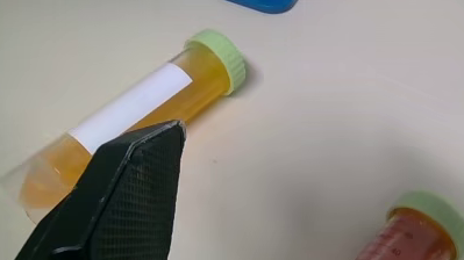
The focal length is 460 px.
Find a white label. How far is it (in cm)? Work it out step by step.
Pixel: (152, 92)
Opposite edges: (80, 143), (183, 70)
Span in pixels = √((183 - 80)² + (143 - 70)²) = 126 px
Actual span ≈ 5.7 cm
Depth = focal length × actual span / span in pixels = 460 × 5.7 / 126 = 20.8 cm
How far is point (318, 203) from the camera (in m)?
0.217
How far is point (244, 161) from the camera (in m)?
0.226
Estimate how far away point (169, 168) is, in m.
0.095
